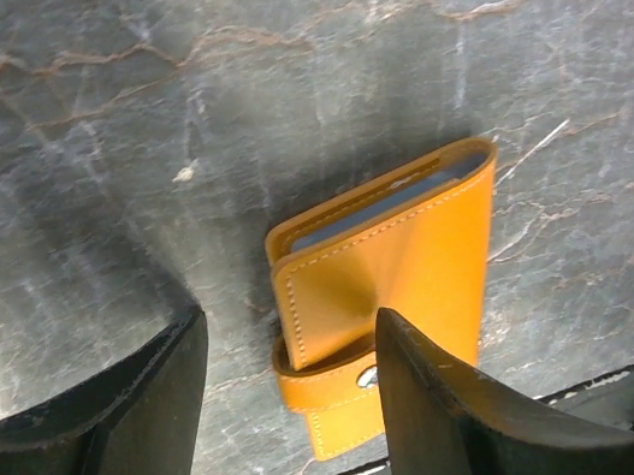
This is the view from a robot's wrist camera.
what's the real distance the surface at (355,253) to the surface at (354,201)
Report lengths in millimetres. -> 17
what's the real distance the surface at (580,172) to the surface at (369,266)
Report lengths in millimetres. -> 107
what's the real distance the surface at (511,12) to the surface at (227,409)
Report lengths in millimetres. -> 150
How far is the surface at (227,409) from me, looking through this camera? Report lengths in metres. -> 0.178
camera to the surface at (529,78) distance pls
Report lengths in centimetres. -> 16.1
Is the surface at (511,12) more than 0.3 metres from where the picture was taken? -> No.
